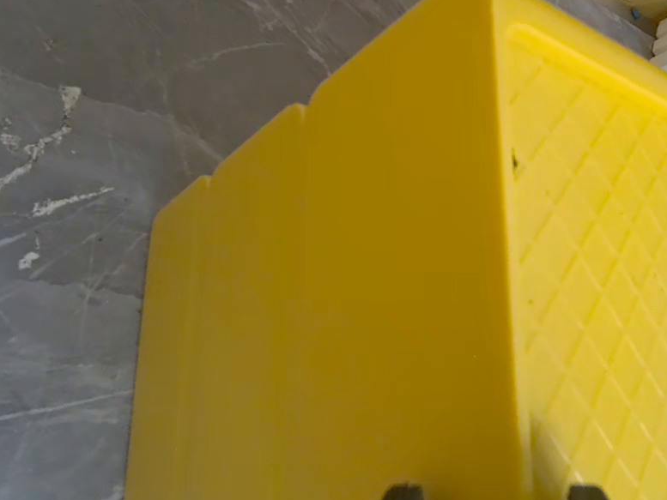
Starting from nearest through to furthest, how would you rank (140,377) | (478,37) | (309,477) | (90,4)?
(478,37) < (309,477) < (140,377) < (90,4)

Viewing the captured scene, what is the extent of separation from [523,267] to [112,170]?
0.236m

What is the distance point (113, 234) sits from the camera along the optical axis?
0.282 m

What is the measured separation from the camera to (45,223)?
27.1 centimetres

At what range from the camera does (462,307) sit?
88mm

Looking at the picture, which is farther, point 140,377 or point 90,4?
point 90,4

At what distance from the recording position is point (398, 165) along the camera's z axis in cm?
10.8

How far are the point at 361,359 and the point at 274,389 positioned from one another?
0.037 m

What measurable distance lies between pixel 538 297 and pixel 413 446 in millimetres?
30

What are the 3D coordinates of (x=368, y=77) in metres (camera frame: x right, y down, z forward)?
(0.008, -0.035, 0.123)

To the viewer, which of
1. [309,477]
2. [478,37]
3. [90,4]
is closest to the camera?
[478,37]

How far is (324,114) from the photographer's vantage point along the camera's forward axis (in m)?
0.140

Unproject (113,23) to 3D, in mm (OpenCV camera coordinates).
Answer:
(-97, -100, 294)

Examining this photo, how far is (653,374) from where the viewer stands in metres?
0.101

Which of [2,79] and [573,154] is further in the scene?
[2,79]

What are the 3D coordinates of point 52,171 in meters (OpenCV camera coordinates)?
(-0.111, -0.032, 0.275)

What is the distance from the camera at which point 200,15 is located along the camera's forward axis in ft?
1.030

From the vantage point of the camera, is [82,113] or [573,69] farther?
[82,113]

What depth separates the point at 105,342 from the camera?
27.5 centimetres

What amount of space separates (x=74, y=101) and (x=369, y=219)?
0.693ft

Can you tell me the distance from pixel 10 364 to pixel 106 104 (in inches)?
4.19

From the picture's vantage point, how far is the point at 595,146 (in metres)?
0.104

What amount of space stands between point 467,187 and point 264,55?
0.260m
